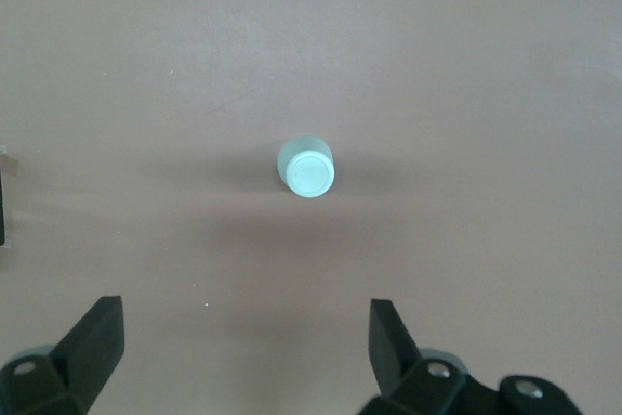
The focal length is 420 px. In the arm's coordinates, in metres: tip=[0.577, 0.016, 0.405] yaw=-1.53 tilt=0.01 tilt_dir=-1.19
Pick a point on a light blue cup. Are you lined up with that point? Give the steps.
Light blue cup: at (305, 159)
Going straight down, the gripper lands at: (265, 166)
Error right in the picture ≈ 0.047 m
Error up in the picture ≈ 0.019 m
Picture right, in the arm's axes = (cos(yaw), sin(yaw)) = (cos(-1.53), sin(-1.53)) = (0.041, -0.999)
Picture up, in the arm's axes = (-sin(yaw), cos(yaw)) = (0.999, 0.041)
Move = error right * picture right + error up * picture up = 0.047 * (0.041, -0.999) + 0.019 * (0.999, 0.041) = (0.021, -0.046) m
Target = tip + move = (0.577, 0.016) + (0.021, -0.046) = (0.598, -0.030) m
Distance to move = sqrt(0.021^2 + (-0.046)^2) = 0.051 m
Lined up (within 0.02 m)? 0.051 >= 0.02, so no
